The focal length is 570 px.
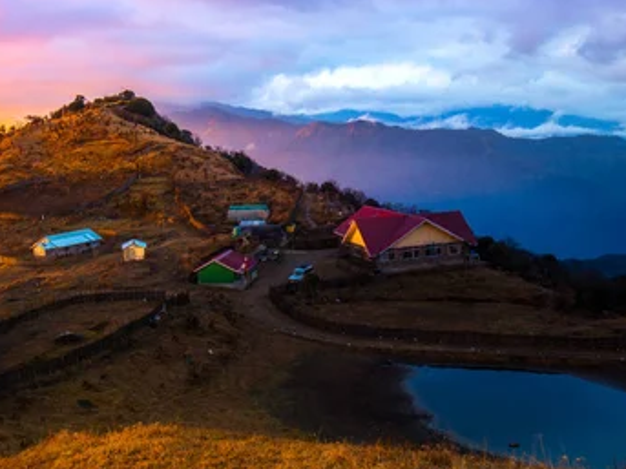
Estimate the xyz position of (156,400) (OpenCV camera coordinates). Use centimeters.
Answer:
(-754, 803, 2767)

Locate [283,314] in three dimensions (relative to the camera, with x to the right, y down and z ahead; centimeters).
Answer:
(-224, 629, 4462)

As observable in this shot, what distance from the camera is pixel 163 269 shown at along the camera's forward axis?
5372cm

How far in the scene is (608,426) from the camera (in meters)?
29.4

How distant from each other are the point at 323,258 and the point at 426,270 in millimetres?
10766

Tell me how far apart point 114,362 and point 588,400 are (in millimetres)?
26381

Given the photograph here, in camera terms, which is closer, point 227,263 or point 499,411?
point 499,411

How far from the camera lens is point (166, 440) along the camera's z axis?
1558 cm

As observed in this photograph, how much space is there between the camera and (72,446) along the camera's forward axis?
16.3 m

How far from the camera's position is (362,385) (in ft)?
110

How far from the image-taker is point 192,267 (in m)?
53.3

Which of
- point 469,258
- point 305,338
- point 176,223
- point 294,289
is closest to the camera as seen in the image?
point 305,338

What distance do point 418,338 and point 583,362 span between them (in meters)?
10.4

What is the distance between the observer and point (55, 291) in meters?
44.4

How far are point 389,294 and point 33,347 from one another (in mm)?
27799

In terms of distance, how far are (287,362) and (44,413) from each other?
15.7 metres

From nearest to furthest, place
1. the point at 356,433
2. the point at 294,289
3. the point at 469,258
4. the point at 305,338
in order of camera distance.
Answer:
the point at 356,433, the point at 305,338, the point at 294,289, the point at 469,258

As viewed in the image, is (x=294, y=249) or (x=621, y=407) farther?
(x=294, y=249)

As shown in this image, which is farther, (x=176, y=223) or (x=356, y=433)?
(x=176, y=223)

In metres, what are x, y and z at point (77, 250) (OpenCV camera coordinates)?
(-24.51, 1.78, 60.45)

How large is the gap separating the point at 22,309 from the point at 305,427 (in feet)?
70.8

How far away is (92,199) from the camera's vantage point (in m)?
78.3

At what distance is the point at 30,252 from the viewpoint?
6046cm
